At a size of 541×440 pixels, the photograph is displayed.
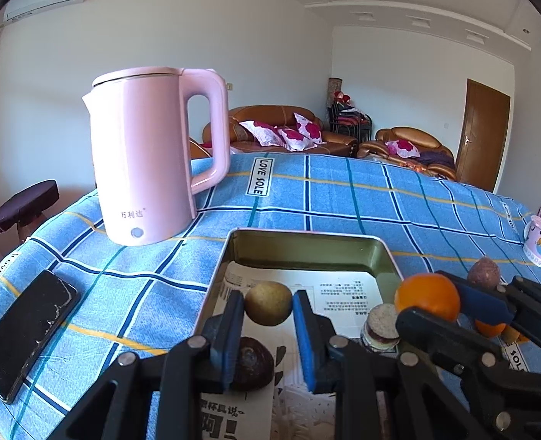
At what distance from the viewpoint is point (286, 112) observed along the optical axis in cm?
292.4

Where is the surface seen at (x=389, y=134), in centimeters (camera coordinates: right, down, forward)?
(193.2, -141.5, 329.7)

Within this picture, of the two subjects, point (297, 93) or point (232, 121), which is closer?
point (232, 121)

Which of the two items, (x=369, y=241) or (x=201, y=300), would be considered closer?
(x=201, y=300)

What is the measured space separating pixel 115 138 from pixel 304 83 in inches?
154.93

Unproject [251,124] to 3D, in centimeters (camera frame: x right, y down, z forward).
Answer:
(-18.9, -98.2, 226.0)

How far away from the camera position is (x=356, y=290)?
0.209 meters

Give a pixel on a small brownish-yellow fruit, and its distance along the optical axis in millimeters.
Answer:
(268, 303), 114 millimeters

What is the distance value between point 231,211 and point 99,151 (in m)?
0.202

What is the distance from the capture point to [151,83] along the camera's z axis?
19.9cm

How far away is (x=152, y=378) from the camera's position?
0.190 ft

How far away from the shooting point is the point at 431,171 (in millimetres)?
2573

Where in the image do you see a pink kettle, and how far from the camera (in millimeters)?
(151, 156), 238 millimeters

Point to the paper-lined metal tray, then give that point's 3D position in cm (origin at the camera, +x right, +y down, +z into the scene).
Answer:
(305, 240), at (3.4, 1.9, 22.2)

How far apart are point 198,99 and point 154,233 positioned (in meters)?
2.410

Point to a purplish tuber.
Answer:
(484, 271)

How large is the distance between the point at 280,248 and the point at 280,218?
3.86 inches

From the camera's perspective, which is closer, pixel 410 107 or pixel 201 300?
pixel 201 300

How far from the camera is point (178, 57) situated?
1.808 metres

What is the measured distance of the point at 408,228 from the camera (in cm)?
31.6

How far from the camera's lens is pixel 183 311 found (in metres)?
0.176

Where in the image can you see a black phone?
(24, 334)

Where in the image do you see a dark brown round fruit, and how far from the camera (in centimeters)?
[253, 363], 12.3 centimeters
